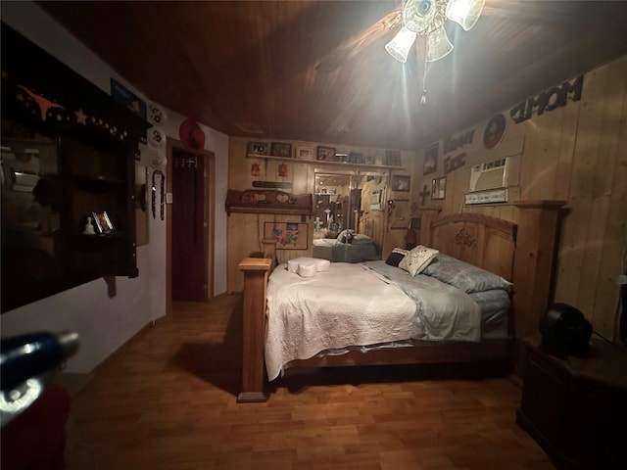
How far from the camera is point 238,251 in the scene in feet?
11.8

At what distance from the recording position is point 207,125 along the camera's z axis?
303 cm

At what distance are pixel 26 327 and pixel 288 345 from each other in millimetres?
1285

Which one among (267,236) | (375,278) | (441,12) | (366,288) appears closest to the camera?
(441,12)

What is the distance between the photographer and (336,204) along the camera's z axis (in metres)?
3.60

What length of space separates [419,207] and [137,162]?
344 centimetres

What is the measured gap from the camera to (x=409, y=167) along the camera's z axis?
375cm

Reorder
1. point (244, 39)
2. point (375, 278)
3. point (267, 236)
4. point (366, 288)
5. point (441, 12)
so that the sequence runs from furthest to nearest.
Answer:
point (267, 236) > point (375, 278) > point (366, 288) > point (244, 39) > point (441, 12)

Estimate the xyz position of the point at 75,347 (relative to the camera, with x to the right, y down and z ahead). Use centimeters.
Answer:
(-43, 21, 43)

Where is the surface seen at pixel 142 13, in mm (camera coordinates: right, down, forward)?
(-910, -1181, 1264)

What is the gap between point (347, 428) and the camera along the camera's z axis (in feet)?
4.61

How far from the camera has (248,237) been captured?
142 inches

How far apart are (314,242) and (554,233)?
261 centimetres

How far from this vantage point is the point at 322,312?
5.36 feet

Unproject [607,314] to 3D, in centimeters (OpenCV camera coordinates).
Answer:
(183, 50, 147)

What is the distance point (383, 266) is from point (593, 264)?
1.61m

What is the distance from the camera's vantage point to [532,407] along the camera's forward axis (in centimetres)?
139

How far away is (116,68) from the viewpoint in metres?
1.80

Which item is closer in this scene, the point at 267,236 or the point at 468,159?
the point at 468,159

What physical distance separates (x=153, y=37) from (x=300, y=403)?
2.49 metres

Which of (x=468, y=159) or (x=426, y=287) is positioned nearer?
(x=426, y=287)

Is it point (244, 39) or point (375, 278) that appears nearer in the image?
point (244, 39)

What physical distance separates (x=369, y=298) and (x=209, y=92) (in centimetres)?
223
